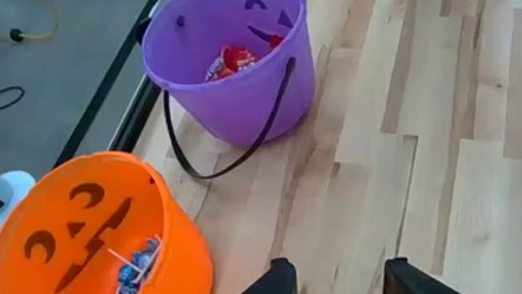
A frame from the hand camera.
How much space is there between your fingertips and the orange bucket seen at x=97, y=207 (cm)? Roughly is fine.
42
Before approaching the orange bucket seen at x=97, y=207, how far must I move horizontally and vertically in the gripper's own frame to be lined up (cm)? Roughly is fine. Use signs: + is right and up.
(-22, -11)
